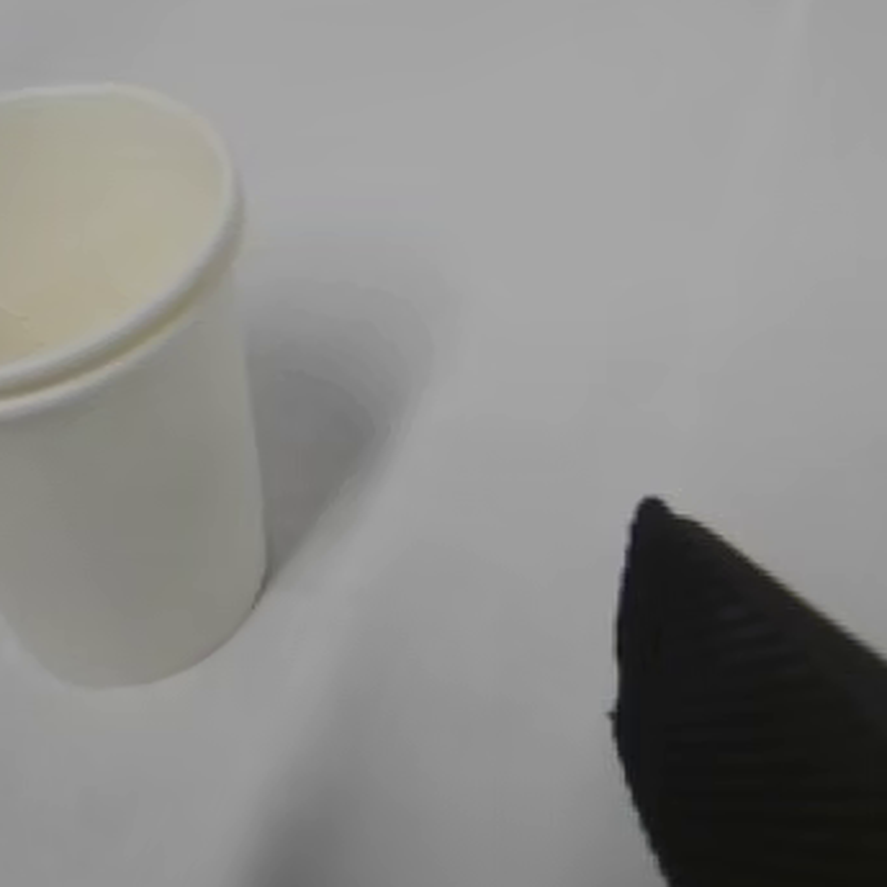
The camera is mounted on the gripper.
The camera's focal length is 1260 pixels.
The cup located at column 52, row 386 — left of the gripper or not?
yes

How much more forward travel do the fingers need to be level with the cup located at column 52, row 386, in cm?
5.3 centimetres

